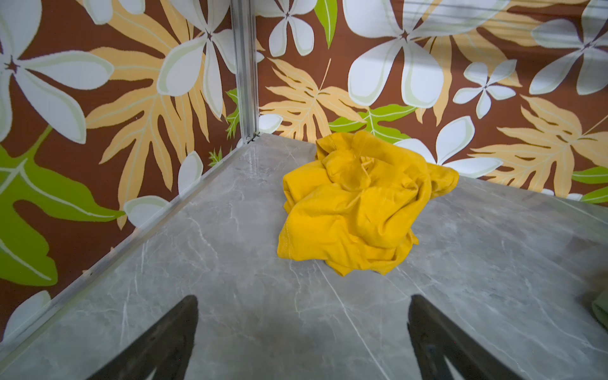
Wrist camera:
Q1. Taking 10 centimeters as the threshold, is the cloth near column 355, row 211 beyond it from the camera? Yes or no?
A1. yes

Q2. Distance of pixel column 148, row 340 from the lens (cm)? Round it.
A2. 7 centimeters

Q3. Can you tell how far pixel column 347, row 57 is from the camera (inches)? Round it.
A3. 17 inches

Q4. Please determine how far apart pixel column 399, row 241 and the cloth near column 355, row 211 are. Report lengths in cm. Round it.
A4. 5 centimeters

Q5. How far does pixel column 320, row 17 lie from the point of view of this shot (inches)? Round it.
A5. 16 inches

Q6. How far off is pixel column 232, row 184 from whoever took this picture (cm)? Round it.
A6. 37 centimeters

